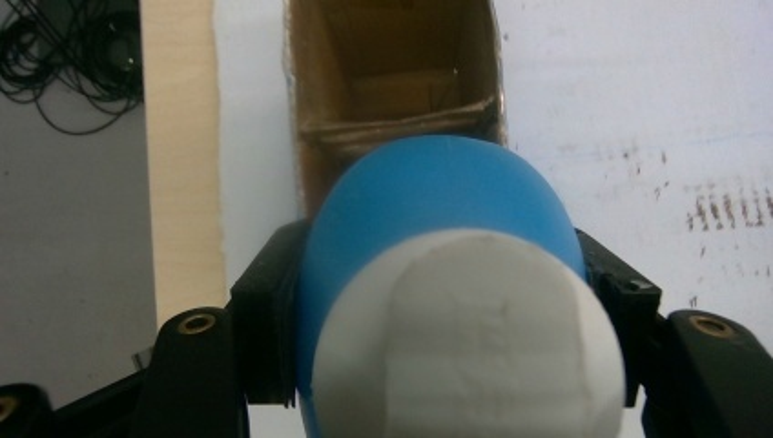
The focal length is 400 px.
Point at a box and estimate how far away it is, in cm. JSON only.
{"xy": [392, 68], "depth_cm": 35.0}
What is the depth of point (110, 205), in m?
1.130
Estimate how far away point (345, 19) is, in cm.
26.7
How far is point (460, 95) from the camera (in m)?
0.354
